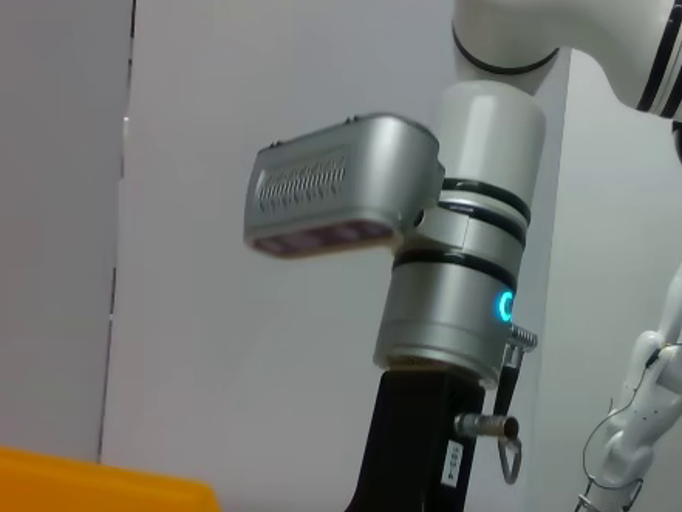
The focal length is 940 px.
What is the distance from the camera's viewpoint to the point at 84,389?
896 mm

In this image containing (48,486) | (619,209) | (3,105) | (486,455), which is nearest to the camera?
(48,486)

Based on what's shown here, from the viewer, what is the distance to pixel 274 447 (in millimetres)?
888

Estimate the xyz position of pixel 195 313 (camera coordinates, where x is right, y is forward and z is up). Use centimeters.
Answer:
(-13.8, 90.3, -5.5)

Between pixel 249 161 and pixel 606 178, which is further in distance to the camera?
pixel 606 178

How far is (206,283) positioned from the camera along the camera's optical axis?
0.900m

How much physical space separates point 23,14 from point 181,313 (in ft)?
0.978

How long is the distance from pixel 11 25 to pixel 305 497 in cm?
47.7

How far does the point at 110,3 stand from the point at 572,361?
1.971 m

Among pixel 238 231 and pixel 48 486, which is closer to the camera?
pixel 48 486

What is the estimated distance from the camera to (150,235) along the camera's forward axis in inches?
35.88

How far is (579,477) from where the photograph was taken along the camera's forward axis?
2.579m

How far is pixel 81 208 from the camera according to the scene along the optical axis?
866 millimetres

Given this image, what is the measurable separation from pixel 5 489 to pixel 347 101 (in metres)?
0.472

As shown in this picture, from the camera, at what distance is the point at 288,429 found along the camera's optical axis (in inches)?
34.82

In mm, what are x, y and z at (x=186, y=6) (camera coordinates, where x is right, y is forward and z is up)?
(-143, 897, 231)

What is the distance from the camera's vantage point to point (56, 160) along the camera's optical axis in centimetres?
81.9

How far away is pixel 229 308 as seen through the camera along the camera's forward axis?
895mm

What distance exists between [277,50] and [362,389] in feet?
1.055

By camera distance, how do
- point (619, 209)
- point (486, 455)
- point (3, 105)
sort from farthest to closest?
point (619, 209) → point (486, 455) → point (3, 105)

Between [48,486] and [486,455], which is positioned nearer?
[48,486]

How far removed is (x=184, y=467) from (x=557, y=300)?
72.93 inches

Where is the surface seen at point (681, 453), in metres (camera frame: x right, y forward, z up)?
(0.893, 2.436, -0.521)
